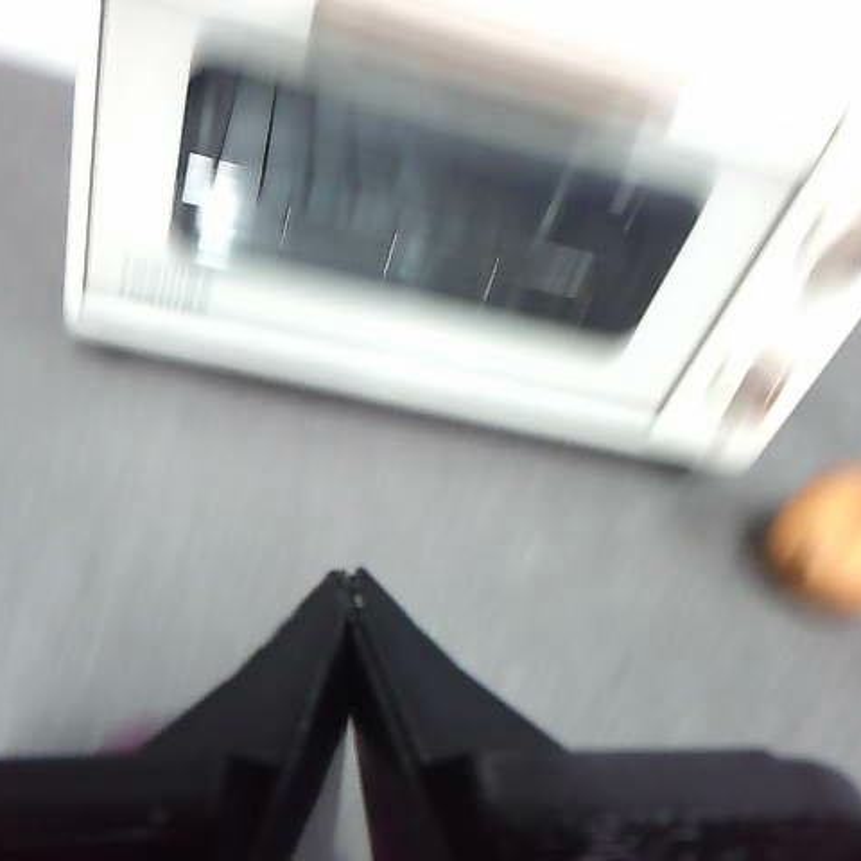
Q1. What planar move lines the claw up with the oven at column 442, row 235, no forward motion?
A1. 1.6 in right; 1.0 in up

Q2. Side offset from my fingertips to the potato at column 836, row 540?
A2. 8.9 in right

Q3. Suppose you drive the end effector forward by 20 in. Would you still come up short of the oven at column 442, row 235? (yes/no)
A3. No

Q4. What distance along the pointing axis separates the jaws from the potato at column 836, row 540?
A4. 9.2 in

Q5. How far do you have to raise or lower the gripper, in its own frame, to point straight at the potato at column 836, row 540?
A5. 4.3 in down

